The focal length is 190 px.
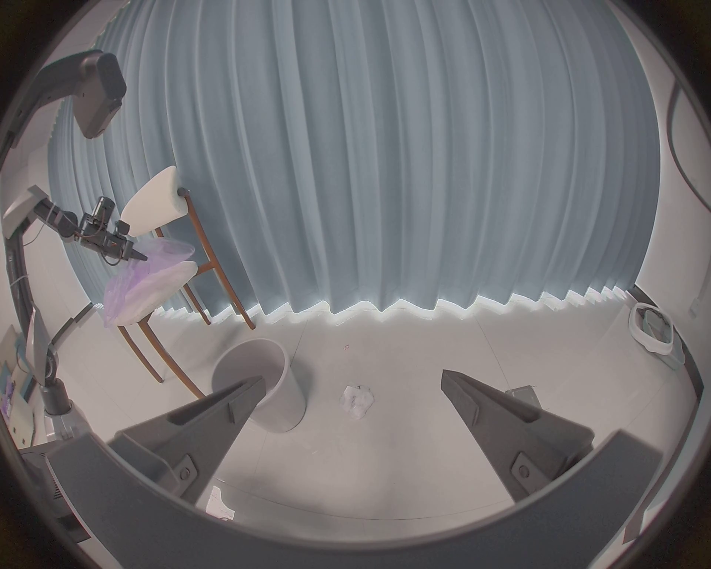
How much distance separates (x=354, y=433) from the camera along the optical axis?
1.538ft

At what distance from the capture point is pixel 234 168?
0.595 metres

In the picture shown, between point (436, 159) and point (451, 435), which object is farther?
point (436, 159)

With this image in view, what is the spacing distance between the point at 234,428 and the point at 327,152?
2.286 feet

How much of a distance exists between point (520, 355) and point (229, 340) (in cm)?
130.1

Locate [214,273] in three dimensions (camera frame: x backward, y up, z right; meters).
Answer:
(-0.904, 0.060, -0.760)

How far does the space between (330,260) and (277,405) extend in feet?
1.719

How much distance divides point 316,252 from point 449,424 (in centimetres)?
77.9

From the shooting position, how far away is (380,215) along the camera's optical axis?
0.628 metres

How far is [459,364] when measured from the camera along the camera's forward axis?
2.007 feet

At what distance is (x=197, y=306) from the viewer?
2.880ft

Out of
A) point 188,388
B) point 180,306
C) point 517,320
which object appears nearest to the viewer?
point 188,388

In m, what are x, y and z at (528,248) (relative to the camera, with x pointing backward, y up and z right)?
(-0.633, 0.155, 0.740)

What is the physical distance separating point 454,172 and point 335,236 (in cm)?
48.4

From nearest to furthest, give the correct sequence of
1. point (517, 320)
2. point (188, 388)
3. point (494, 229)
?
1. point (188, 388)
2. point (494, 229)
3. point (517, 320)

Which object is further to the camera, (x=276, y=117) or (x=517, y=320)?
(x=517, y=320)

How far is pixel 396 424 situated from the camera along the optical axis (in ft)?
1.569

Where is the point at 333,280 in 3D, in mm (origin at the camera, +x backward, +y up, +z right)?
(-795, 18, -85)

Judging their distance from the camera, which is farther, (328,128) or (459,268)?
(459,268)

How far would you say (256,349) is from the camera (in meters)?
0.516

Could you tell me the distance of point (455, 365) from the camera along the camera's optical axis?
2.006 feet

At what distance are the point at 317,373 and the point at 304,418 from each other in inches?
6.86

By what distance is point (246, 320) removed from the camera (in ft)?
2.854
